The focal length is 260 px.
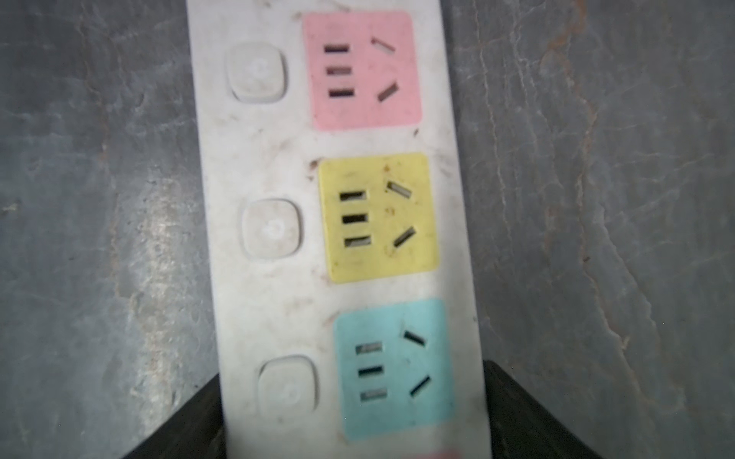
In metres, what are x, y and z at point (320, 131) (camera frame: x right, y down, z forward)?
(-0.012, -0.027, 0.076)

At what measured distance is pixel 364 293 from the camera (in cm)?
7.3

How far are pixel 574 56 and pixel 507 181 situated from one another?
0.068 meters

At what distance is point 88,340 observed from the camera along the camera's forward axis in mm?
92

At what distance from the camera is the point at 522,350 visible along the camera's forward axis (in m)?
0.113

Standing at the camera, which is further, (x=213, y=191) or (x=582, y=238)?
(x=582, y=238)

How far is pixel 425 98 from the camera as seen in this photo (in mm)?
81

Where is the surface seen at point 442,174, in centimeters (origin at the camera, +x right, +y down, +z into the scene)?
(2.6, -1.5, 8.0)

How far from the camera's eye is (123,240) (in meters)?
0.095

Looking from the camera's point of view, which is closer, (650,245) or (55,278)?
(55,278)

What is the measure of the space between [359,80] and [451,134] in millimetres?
33

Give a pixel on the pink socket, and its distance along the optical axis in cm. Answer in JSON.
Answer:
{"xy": [361, 69], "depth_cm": 7.9}

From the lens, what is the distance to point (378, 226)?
0.245ft

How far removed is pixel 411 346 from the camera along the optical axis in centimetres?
7.4

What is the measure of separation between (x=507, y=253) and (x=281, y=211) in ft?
0.322

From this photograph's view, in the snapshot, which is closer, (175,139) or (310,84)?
(310,84)

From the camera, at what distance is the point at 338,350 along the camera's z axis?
71 millimetres

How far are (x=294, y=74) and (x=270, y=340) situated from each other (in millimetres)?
71
